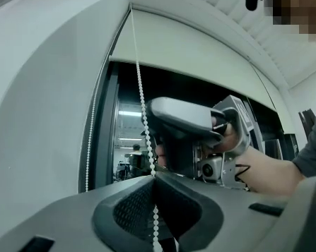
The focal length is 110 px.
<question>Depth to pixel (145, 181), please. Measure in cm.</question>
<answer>8.9 centimeters</answer>
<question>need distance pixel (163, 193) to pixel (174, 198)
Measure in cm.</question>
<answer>1.5 centimeters</answer>
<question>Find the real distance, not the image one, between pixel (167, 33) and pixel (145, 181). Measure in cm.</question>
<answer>82.5 centimeters</answer>
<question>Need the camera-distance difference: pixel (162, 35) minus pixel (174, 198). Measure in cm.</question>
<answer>46.0 centimeters</answer>
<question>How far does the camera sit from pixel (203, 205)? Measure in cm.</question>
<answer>5.5 centimeters</answer>
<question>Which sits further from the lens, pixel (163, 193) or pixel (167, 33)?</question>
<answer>pixel (167, 33)</answer>
